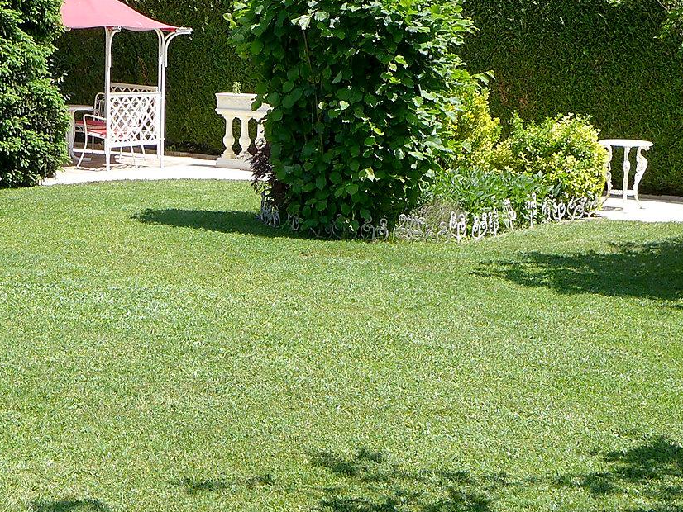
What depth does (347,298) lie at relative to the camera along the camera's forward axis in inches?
328

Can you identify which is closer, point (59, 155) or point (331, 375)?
point (331, 375)

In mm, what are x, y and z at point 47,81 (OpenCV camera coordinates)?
(-3673, -2184, 14623)

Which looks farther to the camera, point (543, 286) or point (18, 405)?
point (543, 286)

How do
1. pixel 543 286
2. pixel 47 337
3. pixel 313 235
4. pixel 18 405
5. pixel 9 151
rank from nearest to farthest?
pixel 18 405
pixel 47 337
pixel 543 286
pixel 313 235
pixel 9 151

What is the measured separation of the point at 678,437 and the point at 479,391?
1.00m

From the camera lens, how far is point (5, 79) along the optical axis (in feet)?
45.9

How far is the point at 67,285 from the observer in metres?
8.34

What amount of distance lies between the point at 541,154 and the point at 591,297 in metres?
4.49

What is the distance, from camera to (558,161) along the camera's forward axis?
12.8 meters

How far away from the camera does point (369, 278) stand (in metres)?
9.07

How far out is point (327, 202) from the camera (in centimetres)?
1086

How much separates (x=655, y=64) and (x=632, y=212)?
2.43 metres

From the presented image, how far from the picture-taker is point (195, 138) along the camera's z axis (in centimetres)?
1990

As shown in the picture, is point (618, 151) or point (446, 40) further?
point (618, 151)

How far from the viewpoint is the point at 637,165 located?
48.8 feet

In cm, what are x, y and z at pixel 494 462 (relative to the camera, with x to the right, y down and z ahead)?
(65, 89, 537)

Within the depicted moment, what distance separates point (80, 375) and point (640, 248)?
6162 mm

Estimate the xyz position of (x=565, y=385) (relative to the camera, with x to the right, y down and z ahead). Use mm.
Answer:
(1165, 671, 6550)

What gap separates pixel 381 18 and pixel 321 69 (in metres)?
0.75

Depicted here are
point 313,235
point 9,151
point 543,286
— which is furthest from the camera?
point 9,151

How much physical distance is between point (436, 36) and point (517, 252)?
1.99 metres

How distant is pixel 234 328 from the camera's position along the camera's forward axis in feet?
24.2
